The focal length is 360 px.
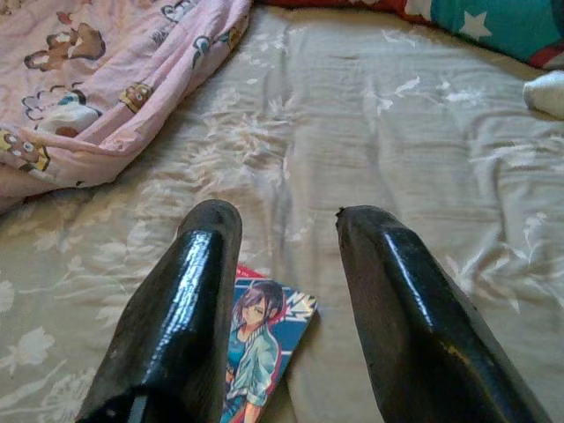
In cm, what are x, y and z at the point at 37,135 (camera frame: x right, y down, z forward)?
(-32.2, -9.9, 46.6)

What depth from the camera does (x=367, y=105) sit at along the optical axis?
2.019ft

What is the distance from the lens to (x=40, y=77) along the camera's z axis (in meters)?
0.702

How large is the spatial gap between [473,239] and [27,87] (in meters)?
0.807

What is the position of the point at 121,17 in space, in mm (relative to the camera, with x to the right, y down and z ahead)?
(-388, -471, 857)

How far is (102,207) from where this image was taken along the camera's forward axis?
0.483 m

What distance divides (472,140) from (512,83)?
0.617 ft

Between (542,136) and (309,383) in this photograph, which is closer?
(309,383)

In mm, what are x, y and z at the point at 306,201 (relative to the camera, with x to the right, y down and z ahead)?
(36, -10, 475)

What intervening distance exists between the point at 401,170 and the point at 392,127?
10.2 centimetres

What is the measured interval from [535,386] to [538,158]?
0.343 meters

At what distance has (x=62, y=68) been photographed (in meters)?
0.717

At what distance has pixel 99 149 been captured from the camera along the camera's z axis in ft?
1.560

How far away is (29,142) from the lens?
457 mm

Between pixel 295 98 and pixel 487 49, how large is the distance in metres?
0.407

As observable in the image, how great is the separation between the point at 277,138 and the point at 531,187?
37.1cm

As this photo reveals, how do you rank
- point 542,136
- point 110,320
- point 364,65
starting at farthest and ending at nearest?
point 364,65 → point 542,136 → point 110,320

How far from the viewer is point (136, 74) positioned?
0.640 m

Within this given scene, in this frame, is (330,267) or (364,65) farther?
(364,65)

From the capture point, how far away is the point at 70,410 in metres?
0.317

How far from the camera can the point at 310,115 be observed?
0.603m

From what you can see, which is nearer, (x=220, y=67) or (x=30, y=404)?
(x=30, y=404)

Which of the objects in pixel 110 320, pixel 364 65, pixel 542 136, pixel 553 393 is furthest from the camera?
pixel 364 65
